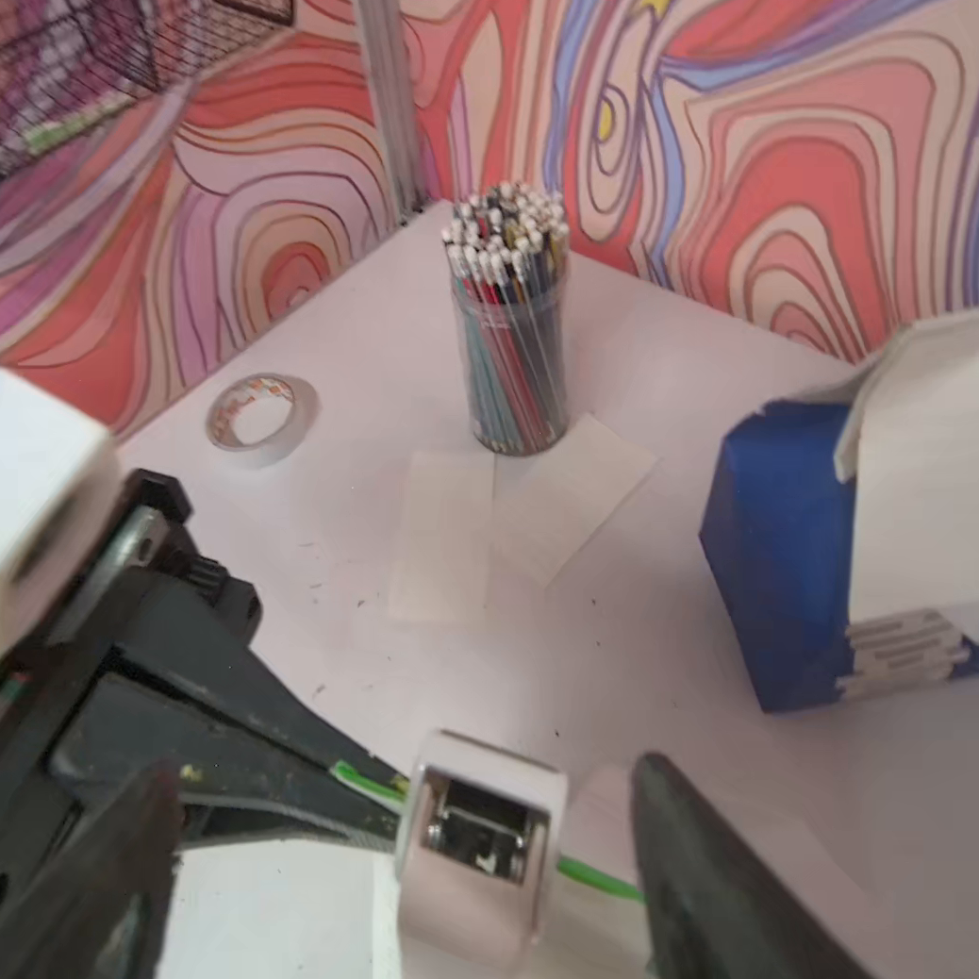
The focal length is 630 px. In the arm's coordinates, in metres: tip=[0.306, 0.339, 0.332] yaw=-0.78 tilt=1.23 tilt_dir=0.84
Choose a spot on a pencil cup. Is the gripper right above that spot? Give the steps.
Pencil cup: at (512, 350)
Where the gripper would land: (437, 843)
Error right in the image: about 0.041 m
Error up in the image: about 0.318 m
Image right, in the arm's axes = (cos(yaw), sin(yaw)) = (cos(-0.78), sin(-0.78)) = (0.711, -0.703)
Image up, in the arm's axes = (-sin(yaw), cos(yaw)) = (0.703, 0.711)
Move = error right * image right + error up * image up = 0.041 * (0.711, -0.703) + 0.318 * (0.703, 0.711) = (0.253, 0.197) m
Goal = tip + move = (0.306, 0.339) + (0.253, 0.197) = (0.559, 0.536) m
Length of the move = sqrt(0.253^2 + 0.197^2) = 0.321 m
Lined up (within 0.02 m)? 0.321 >= 0.02, so no
